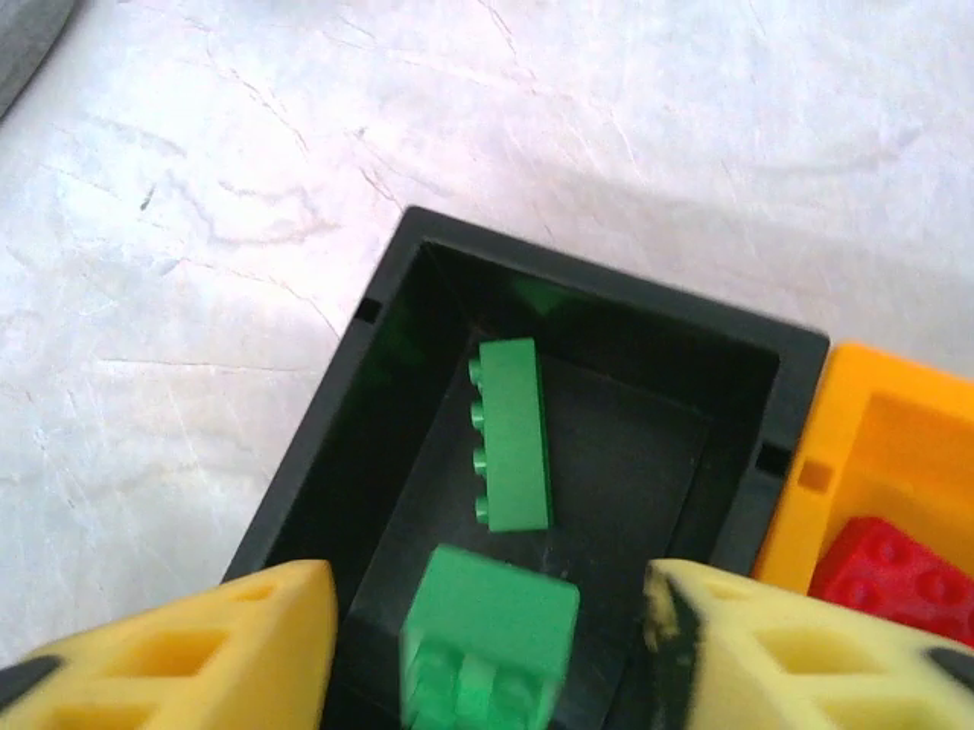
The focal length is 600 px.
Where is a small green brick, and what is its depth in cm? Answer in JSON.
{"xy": [506, 373], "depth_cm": 20.3}
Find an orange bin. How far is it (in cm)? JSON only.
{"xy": [888, 440], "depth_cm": 16.4}
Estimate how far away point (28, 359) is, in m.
0.285
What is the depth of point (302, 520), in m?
0.167
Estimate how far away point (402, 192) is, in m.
0.271
